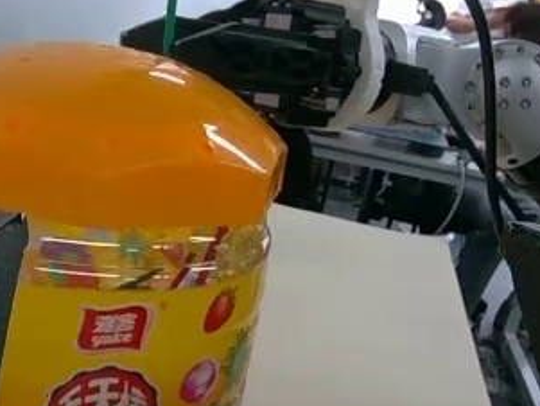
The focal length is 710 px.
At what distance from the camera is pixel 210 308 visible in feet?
0.67

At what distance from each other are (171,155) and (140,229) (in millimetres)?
21

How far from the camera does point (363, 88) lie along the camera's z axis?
31.9 centimetres

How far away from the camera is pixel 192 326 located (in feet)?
0.66

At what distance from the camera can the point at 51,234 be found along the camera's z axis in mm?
183

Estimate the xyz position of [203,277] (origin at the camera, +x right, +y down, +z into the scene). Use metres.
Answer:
(-0.019, 0.021, 0.199)

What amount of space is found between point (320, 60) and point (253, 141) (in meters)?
0.10

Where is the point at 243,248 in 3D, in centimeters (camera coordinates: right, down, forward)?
(-0.8, 1.3, 20.8)

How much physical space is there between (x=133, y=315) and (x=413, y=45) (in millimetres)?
246

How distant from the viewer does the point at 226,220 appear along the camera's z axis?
199mm

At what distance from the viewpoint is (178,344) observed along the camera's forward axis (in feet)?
0.66

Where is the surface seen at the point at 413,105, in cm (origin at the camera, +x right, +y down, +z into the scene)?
(7.4, -5.1, 37.5)

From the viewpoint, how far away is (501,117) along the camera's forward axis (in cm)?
39.0

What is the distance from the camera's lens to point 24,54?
0.21 m

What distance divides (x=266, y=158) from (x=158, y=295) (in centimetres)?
5.0

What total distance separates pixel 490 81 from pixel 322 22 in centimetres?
9.2

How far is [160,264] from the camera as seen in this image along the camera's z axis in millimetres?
191

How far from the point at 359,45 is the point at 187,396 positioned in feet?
0.59
